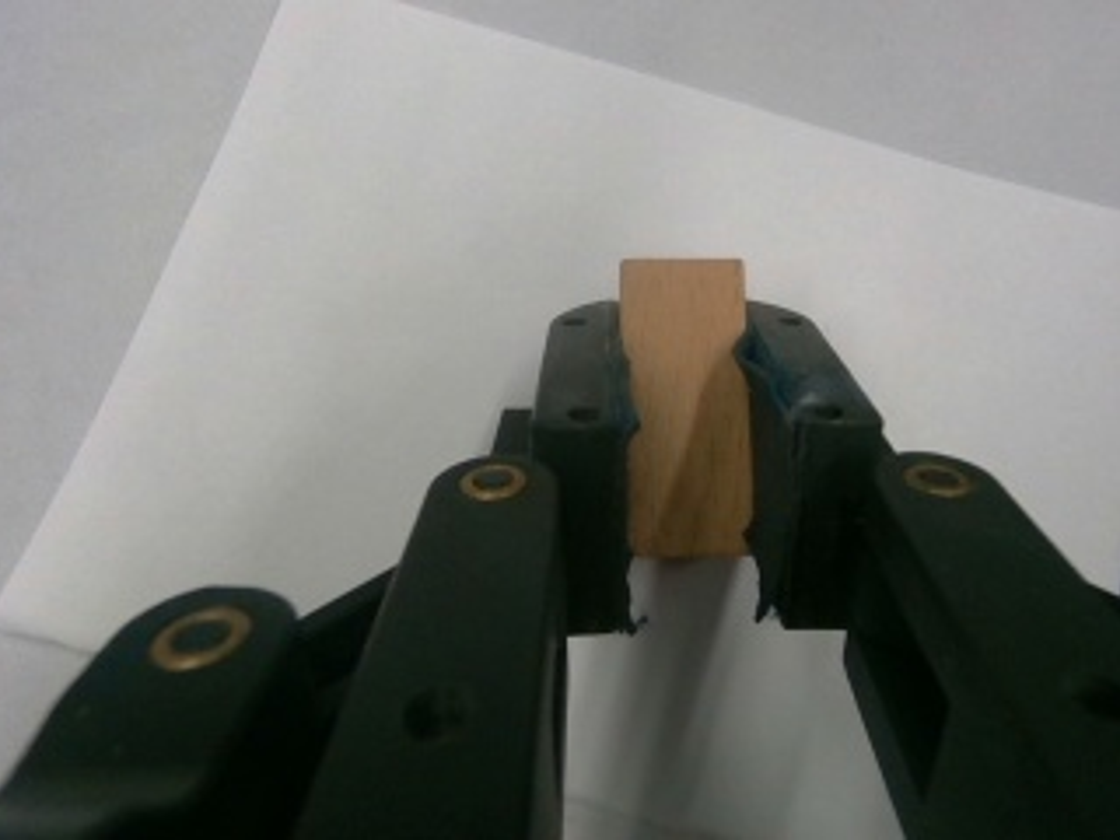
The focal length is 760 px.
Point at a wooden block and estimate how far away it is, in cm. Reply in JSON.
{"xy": [680, 292], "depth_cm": 9.9}
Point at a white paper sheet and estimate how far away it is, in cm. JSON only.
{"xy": [453, 166], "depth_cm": 11.8}
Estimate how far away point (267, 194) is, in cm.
11.6
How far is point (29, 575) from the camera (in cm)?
10.3
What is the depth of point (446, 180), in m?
0.117
